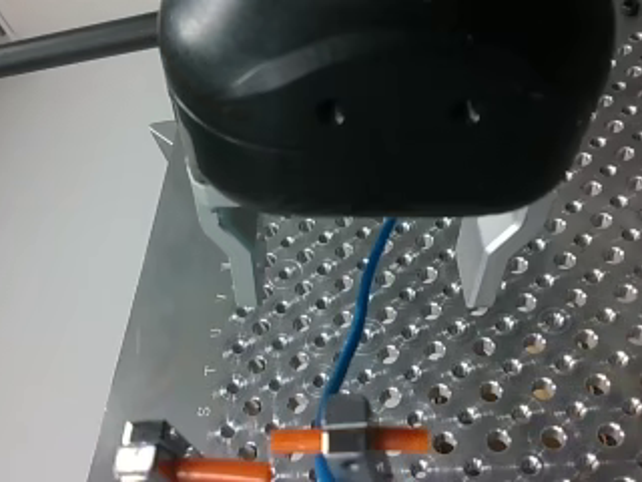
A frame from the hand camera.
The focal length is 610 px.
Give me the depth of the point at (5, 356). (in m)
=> I'd say 1.241 meters.
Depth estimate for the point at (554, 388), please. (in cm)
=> About 23.9 centimeters from the camera.
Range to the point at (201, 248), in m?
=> Its depth is about 0.330 meters.
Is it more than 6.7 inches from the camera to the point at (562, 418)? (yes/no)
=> yes
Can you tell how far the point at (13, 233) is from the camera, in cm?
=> 146.5 centimeters.
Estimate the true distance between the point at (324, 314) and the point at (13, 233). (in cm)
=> About 139.4 centimeters.
